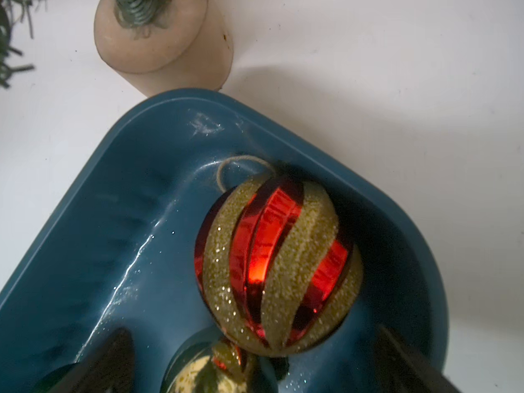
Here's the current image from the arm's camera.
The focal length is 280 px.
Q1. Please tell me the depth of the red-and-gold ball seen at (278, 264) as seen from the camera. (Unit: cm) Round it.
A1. 11 cm

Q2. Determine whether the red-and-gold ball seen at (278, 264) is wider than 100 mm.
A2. no

